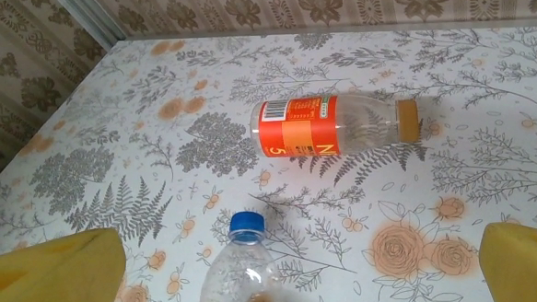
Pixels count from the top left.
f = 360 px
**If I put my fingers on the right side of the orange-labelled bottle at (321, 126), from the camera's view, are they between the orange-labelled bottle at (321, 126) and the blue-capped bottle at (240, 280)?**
no

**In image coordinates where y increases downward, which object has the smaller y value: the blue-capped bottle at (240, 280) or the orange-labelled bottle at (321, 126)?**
the orange-labelled bottle

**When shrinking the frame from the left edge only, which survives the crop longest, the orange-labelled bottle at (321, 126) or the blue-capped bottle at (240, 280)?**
the orange-labelled bottle

